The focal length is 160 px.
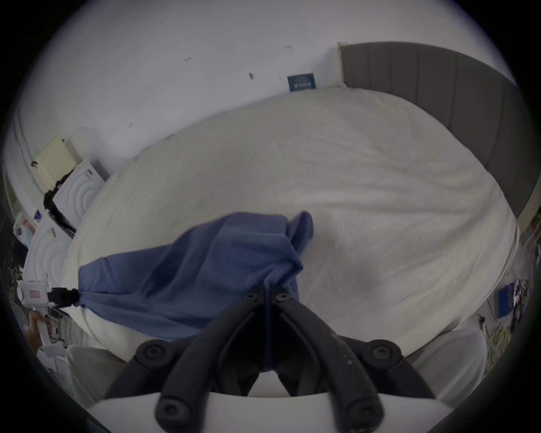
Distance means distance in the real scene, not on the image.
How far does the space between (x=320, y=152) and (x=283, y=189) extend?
0.118 metres

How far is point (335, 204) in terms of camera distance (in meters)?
0.208

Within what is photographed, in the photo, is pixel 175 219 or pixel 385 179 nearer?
pixel 385 179

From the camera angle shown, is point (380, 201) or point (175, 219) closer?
point (380, 201)

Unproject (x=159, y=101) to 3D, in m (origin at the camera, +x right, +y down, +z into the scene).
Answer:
(-0.782, -0.812, 0.740)

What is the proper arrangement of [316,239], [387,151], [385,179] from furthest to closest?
[387,151] > [385,179] > [316,239]

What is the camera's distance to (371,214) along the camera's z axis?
0.603ft

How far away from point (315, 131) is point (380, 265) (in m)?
0.328

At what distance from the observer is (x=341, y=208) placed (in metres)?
0.201

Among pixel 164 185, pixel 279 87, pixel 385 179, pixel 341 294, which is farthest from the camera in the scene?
pixel 279 87

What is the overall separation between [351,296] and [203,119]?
1.229m

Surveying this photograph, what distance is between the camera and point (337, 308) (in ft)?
0.447

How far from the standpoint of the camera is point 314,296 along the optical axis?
0.491ft

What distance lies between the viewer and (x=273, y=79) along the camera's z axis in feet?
2.563

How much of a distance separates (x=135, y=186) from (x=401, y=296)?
0.767 meters

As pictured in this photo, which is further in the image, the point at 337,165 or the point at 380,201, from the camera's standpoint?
the point at 337,165

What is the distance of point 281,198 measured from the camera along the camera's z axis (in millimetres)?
239

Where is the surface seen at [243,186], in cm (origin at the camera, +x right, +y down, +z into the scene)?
(-4.9, -5.4, 27.8)

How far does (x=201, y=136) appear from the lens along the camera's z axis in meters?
0.562

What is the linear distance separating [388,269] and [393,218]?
7.1cm

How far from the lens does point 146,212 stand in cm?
31.9

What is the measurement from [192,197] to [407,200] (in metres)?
0.379

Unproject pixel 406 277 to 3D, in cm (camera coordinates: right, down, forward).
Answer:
(15.0, 6.7, 12.7)
